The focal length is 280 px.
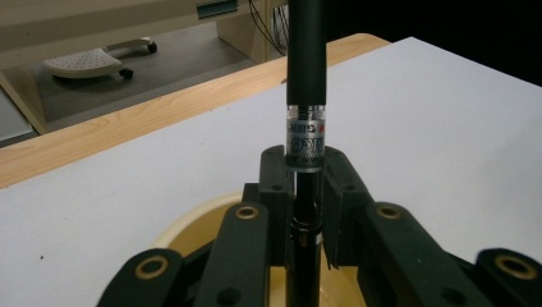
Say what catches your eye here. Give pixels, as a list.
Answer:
- pen (307, 115)

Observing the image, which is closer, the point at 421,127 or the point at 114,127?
the point at 421,127

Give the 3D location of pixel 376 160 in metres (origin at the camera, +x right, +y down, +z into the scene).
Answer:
(0.105, 0.007, 0.276)

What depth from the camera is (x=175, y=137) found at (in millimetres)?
297

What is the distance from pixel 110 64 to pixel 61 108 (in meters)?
0.33

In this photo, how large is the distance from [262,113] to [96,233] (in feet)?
0.67

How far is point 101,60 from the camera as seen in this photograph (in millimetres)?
1514

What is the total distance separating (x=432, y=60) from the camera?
43.7 centimetres

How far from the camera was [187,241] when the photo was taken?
4.49 inches

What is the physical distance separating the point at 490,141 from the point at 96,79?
1.81m

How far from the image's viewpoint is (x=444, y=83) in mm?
386

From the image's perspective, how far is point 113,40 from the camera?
3.848ft

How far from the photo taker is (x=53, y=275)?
0.19 meters

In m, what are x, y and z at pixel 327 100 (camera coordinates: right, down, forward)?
(0.072, -0.068, 0.352)

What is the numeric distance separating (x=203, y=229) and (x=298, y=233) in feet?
0.16

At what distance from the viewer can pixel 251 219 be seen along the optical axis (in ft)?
0.23

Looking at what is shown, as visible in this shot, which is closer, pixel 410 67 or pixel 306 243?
pixel 306 243

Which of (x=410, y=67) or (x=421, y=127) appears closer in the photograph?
(x=421, y=127)
